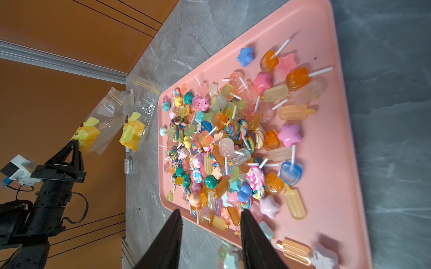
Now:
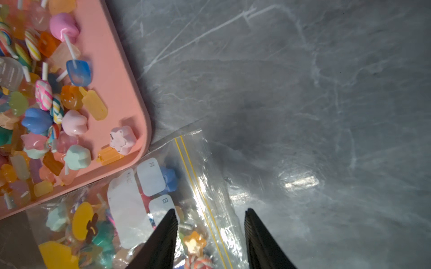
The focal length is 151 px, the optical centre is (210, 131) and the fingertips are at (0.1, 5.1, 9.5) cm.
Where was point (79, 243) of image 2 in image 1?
out of view
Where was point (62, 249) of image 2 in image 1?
out of view
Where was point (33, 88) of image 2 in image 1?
[249, 168]
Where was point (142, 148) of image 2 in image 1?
out of view
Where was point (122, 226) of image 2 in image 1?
out of view
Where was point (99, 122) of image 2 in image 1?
[293, 219]
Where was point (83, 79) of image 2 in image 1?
[291, 178]
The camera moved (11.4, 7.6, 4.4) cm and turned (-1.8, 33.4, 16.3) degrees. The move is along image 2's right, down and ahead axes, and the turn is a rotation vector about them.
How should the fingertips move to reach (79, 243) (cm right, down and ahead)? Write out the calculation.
In image 1: out of view, so can't triangulate
Estimated depth ≈ 14.2 cm
Right of the camera ≈ -12.4 cm
Down from the camera ≈ 9.9 cm
Offset = (right, down, depth) − fingertips = (-12.4, 9.9, 14.2) − (0.1, 5.1, 9.5) = (-12.5, 4.8, 4.7) cm
Between the fingers? no
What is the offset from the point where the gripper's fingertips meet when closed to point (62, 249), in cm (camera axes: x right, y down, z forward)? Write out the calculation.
In image 1: out of view, so can't triangulate
Estimated depth ≈ 14.6 cm
Right of the camera ≈ -14.4 cm
Down from the camera ≈ 10.7 cm
Offset = (right, down, depth) − fingertips = (-14.4, 10.7, 14.6) − (0.1, 5.1, 9.5) = (-14.5, 5.6, 5.1) cm
Between the fingers? no
